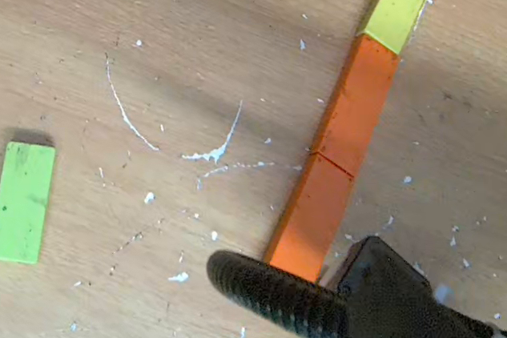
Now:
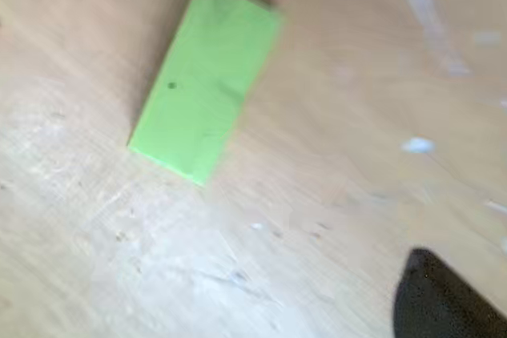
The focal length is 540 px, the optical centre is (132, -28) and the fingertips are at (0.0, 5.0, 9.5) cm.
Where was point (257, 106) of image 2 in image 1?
[57, 208]
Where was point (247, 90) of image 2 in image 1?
[47, 197]
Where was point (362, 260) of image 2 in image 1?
[142, 278]
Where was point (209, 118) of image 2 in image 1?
[29, 220]
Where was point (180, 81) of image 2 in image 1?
[8, 204]
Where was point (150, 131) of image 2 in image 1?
out of view
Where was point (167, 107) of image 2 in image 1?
[4, 222]
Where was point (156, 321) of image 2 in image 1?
out of view
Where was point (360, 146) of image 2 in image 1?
[120, 209]
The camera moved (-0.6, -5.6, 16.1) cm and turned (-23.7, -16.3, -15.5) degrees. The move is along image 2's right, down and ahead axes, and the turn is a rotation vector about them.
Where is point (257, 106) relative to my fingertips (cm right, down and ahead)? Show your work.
Same point in image 1: (57, 208)
Lens distortion: small, but non-square pixels can throw off triangulation
Depth by eye ~ 18.8 cm
Right of the camera ~ 4.3 cm
Down from the camera ~ 4.4 cm
From the fingertips = (right, down, depth) - fingertips = (4.3, 4.4, 18.8) - (0.0, 5.0, 9.5) = (4.3, -0.6, 9.3) cm
Between the fingers? no
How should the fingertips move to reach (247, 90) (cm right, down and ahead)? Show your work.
Same point in image 1: (47, 197)
Lens distortion: small, but non-square pixels can throw off triangulation
Depth by eye ~ 17.5 cm
Right of the camera ~ 3.7 cm
Down from the camera ~ 3.6 cm
From the fingertips = (right, down, depth) - fingertips = (3.7, 3.6, 17.5) - (0.0, 5.0, 9.5) = (3.7, -1.4, 8.0) cm
Between the fingers? no
